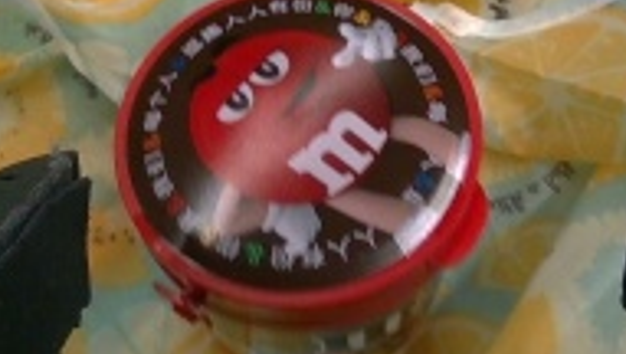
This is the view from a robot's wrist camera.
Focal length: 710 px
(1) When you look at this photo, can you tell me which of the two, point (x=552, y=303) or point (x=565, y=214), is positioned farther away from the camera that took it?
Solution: Point (x=565, y=214).
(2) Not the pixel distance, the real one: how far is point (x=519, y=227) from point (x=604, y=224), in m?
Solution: 0.04 metres.
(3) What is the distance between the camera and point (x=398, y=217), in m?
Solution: 0.11 metres.
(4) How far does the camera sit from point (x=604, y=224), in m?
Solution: 0.14 metres.
